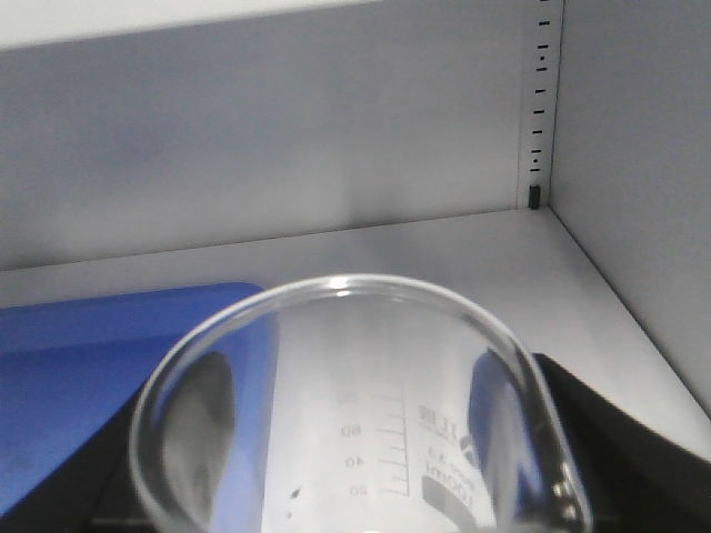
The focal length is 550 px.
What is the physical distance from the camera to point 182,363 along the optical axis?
0.322 ft

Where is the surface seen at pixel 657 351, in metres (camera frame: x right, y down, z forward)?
(0.213, 0.074, 0.391)

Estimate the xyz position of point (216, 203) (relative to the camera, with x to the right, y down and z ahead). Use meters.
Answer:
(-0.144, -0.045, 0.571)

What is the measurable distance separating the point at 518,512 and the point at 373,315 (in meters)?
0.041

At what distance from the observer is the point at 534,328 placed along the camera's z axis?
423 mm

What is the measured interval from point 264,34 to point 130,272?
267mm

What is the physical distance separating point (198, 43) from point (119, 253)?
0.798ft

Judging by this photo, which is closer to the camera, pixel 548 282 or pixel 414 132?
pixel 548 282

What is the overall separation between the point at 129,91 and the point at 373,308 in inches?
18.99

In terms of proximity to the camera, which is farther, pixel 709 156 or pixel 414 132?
pixel 414 132

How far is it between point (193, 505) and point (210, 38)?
46.8 cm

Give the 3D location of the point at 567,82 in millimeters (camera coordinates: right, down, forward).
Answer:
(192, -149, 500)

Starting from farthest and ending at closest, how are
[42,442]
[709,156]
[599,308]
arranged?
[599,308]
[42,442]
[709,156]

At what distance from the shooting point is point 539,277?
47.8 centimetres

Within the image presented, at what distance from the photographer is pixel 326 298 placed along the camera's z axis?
107mm

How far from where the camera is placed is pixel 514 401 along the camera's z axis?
0.096m

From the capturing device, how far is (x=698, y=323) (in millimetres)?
345

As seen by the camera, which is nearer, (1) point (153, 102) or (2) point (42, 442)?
(2) point (42, 442)

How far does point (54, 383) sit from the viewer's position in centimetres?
42.6

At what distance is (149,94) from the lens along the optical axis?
51.3cm

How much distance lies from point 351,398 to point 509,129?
48.0cm

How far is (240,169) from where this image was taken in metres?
0.553

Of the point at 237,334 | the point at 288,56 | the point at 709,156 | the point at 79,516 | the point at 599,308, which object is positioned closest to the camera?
the point at 79,516
